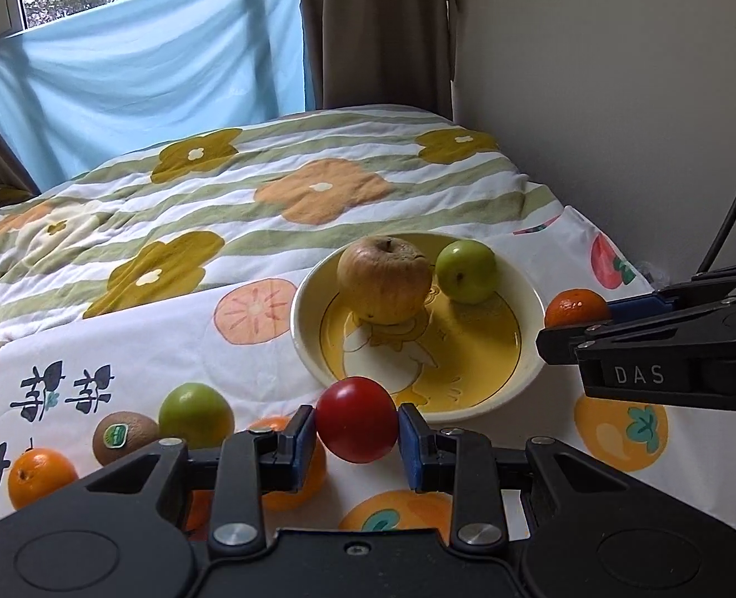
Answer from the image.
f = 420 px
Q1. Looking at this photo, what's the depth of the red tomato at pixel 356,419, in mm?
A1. 139mm

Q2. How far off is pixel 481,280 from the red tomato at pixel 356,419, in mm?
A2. 219mm

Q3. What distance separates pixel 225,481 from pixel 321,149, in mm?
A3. 1058mm

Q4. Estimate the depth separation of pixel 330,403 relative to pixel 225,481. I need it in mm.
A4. 66mm

